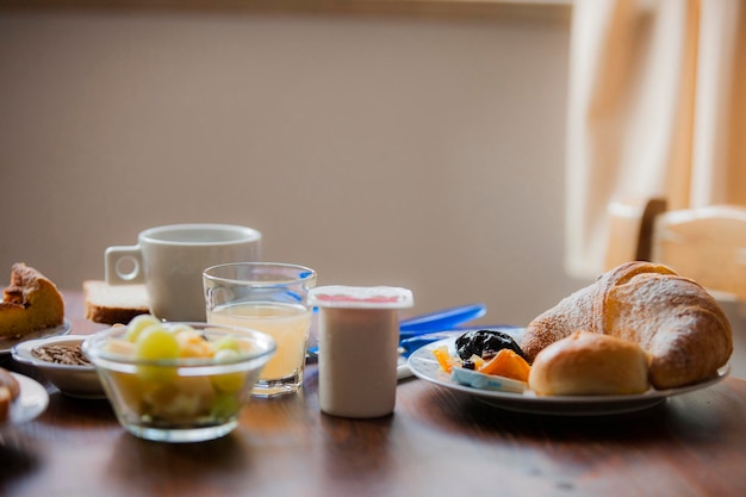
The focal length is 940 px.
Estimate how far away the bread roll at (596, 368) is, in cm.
82.9
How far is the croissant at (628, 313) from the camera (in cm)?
91.2
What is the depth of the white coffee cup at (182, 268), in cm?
118.8
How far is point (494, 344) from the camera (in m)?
0.969
